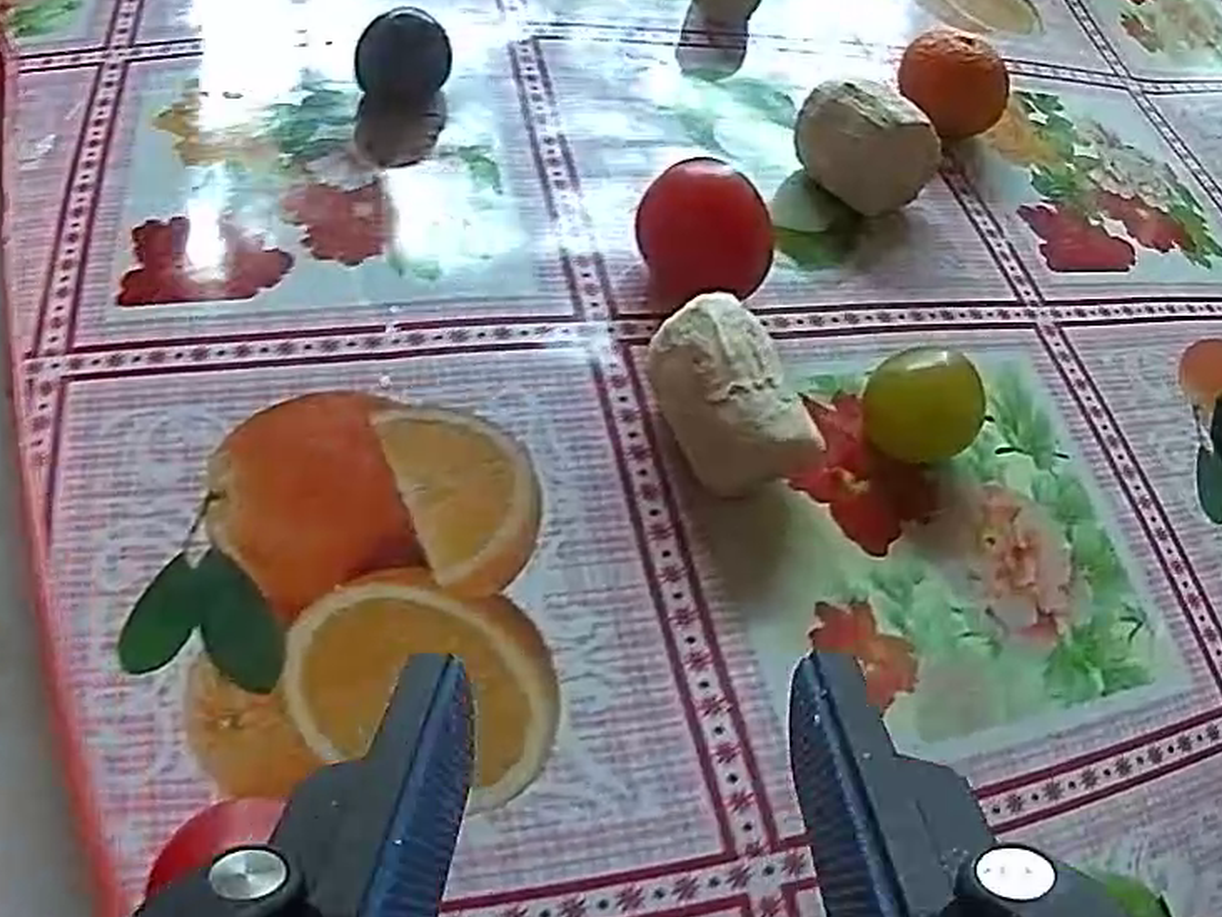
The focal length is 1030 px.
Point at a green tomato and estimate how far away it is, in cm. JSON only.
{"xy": [925, 398], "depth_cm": 21.2}
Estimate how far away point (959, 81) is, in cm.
29.4
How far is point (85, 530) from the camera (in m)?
0.177
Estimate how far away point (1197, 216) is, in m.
0.321
